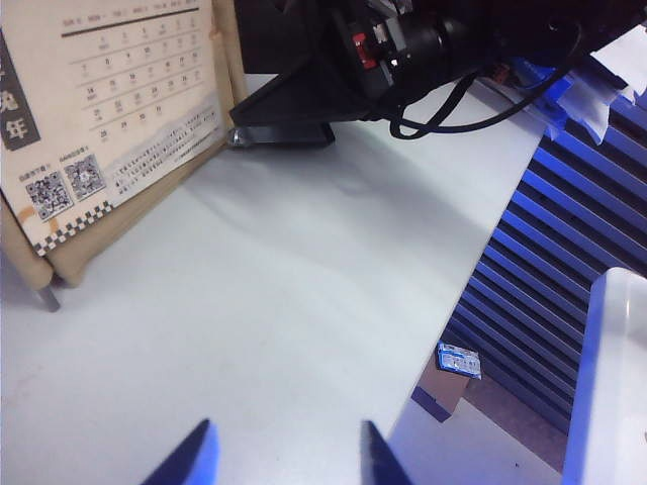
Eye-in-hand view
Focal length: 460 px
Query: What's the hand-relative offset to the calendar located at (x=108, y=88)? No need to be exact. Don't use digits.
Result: left: ten centimetres; up: four centimetres; forward: seventeen centimetres
